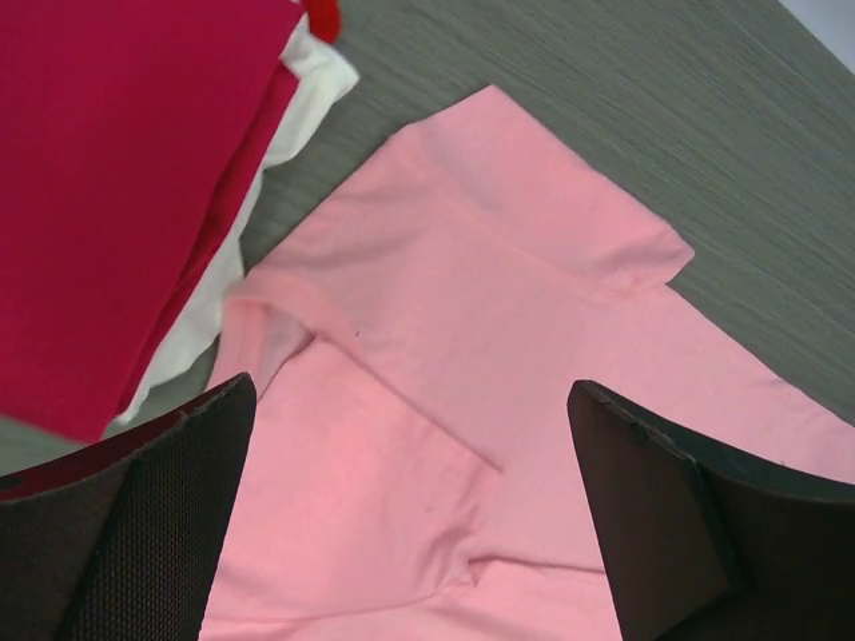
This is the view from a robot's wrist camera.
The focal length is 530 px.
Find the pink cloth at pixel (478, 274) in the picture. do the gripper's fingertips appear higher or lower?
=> Lower.
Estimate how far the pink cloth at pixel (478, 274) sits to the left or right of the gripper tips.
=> 1.5 inches right.
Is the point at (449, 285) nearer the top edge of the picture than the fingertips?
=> Yes.
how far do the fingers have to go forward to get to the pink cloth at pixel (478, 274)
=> 6.4 inches.
